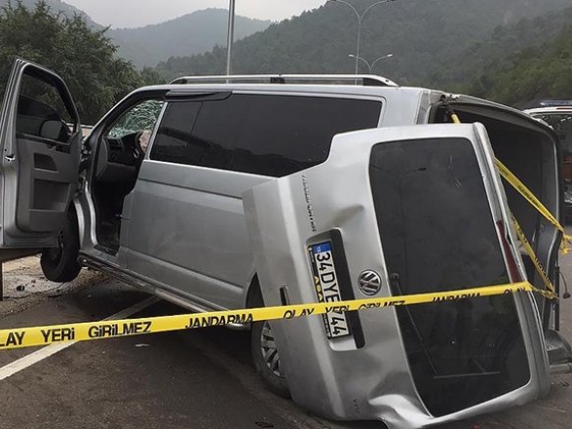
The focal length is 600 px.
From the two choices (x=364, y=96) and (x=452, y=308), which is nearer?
(x=452, y=308)

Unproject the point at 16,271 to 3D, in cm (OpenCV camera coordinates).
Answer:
(-296, 62, 649)

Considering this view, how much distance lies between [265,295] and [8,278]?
13.8 ft

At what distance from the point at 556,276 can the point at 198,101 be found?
2.84 meters

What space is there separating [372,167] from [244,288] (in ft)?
4.26

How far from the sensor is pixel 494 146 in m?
4.29

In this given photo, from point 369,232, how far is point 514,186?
1.00 metres

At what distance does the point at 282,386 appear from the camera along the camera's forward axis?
352 cm

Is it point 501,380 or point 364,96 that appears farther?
point 364,96

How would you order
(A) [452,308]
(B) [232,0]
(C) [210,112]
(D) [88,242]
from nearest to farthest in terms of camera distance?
(A) [452,308] < (C) [210,112] < (D) [88,242] < (B) [232,0]

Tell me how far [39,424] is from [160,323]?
3.65 feet

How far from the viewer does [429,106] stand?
3.09m

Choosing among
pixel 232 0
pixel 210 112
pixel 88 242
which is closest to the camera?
pixel 210 112

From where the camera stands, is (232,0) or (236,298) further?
(232,0)

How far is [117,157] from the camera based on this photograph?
219 inches

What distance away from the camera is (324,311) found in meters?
2.74

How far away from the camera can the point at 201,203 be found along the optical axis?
3919 mm

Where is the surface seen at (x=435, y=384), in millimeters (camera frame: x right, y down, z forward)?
(669, 764, 2692)

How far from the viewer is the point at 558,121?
1400 centimetres

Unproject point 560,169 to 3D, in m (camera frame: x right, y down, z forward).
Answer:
(1.88, -0.31, 4.13)

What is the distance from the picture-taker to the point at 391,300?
2631mm

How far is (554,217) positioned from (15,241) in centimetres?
387

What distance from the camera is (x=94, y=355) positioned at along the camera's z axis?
13.6 ft
